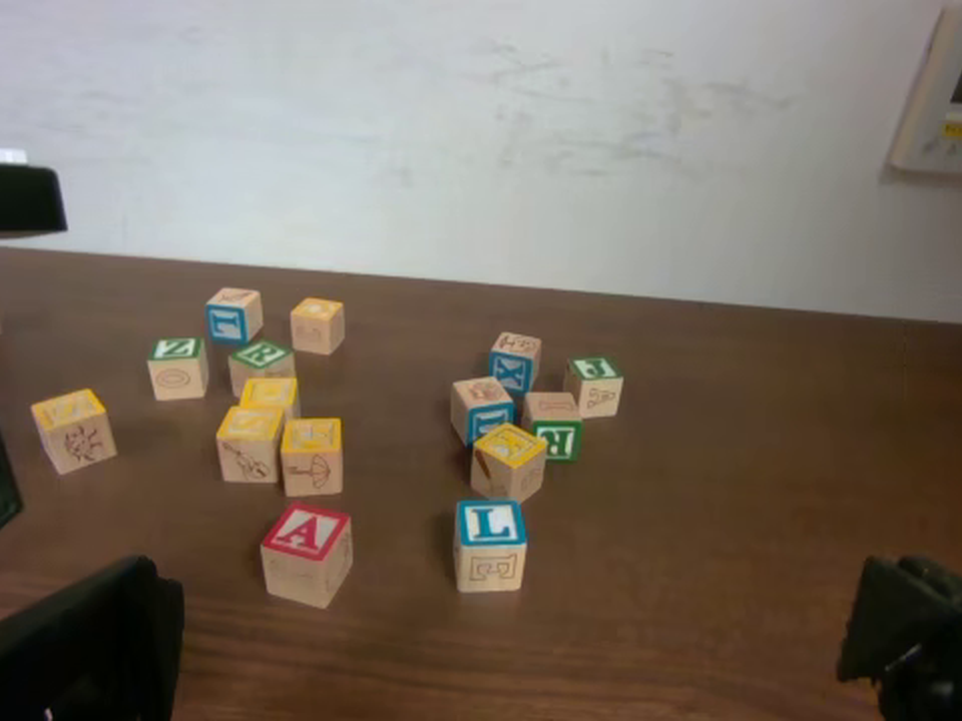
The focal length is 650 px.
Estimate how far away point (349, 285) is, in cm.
60.6
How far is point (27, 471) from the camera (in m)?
0.355
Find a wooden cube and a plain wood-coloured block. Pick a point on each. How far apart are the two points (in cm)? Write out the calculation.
Wooden cube: at (309, 539), depth ≈ 28.5 cm
Plain wood-coloured block: at (317, 319), depth ≈ 47.9 cm
Offset across the image ≈ 11.8 cm
Depth offset = 47.9 - 28.5 = 19.4 cm
Total distance = √(offset across the image² + depth offset²) = √(11.8² + 19.4²) = 22.7 cm
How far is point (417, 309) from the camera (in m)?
0.573
